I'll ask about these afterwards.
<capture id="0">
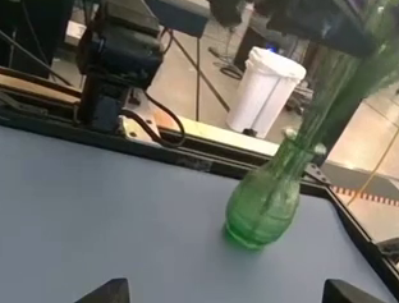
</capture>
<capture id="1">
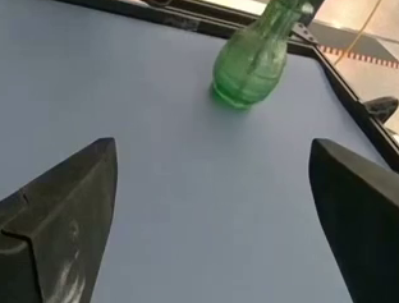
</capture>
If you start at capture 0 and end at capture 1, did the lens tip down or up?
down

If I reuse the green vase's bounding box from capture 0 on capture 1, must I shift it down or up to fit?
up

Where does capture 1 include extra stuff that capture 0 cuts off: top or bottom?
bottom

